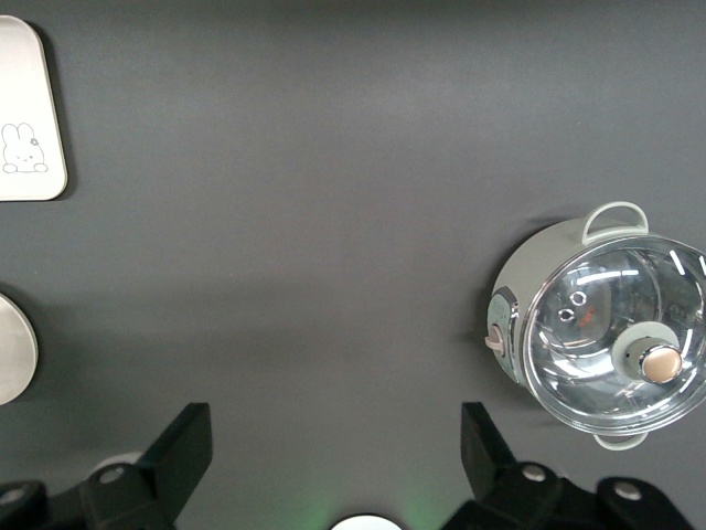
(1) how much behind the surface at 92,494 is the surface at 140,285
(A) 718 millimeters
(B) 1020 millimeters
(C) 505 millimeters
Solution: (C) 505 millimeters
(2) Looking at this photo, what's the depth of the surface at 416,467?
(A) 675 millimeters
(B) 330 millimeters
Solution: (A) 675 millimeters
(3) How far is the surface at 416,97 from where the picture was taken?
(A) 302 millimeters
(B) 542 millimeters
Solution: (B) 542 millimeters
